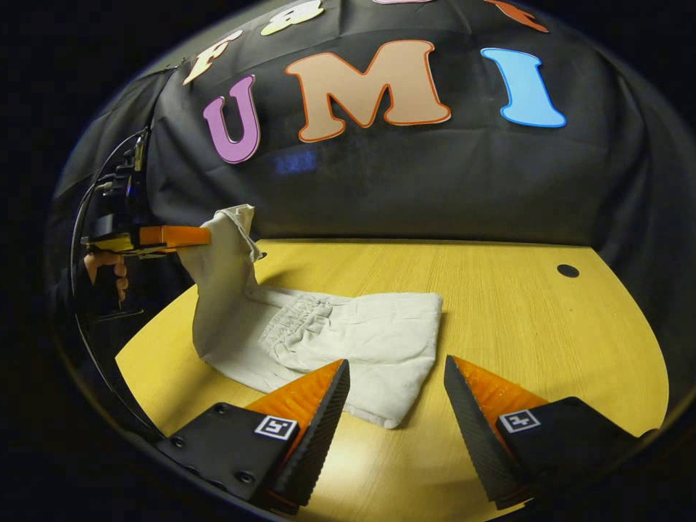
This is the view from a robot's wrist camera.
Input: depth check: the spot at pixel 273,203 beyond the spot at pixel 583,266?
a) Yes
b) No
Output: a) Yes
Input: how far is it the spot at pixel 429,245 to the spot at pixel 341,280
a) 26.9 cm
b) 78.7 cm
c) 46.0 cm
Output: a) 26.9 cm
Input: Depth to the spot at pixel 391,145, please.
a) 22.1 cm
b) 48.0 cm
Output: b) 48.0 cm
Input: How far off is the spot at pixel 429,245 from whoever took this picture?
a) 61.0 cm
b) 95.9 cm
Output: a) 61.0 cm
